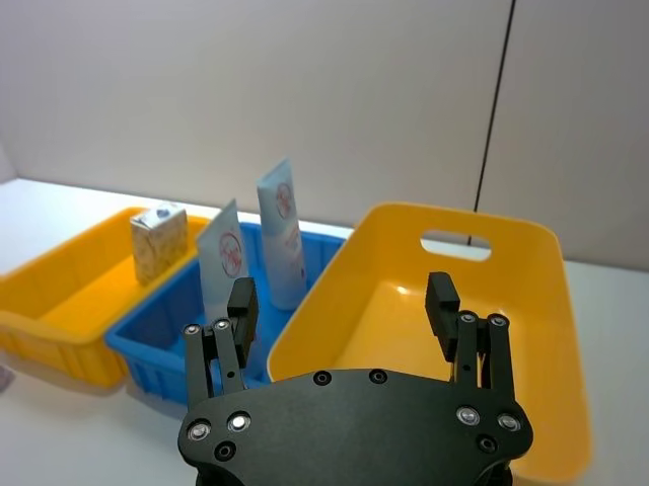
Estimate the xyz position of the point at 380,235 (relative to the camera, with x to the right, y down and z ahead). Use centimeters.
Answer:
(6.4, -0.7, 46.9)

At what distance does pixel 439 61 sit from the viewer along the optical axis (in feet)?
1.61

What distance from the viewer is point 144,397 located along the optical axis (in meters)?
0.37

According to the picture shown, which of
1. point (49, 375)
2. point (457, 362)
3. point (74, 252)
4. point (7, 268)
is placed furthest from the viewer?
point (7, 268)

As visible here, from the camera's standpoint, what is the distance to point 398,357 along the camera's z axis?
39.9 centimetres

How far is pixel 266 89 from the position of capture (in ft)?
1.90

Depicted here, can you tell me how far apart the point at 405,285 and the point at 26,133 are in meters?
0.79

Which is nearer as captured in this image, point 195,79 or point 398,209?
point 398,209

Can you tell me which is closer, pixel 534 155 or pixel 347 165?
pixel 534 155

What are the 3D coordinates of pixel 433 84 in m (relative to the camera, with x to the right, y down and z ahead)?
(0.137, -0.200, 0.505)

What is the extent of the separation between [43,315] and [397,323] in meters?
0.41

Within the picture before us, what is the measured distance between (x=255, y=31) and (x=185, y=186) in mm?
305

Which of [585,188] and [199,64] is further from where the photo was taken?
[199,64]

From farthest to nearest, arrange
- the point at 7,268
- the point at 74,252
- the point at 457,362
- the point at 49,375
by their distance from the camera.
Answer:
the point at 7,268, the point at 74,252, the point at 49,375, the point at 457,362

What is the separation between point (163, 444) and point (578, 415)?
1.020 ft

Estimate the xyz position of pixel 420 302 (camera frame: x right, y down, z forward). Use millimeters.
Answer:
(110, 72, 467)

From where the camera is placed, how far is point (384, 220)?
45.7cm

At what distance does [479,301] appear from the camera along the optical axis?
452 mm

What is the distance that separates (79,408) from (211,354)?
305 mm

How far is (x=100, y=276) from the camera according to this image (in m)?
0.53

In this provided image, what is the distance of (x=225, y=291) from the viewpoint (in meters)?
0.31

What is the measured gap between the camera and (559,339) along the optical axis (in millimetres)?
308

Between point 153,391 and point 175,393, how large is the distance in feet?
0.10
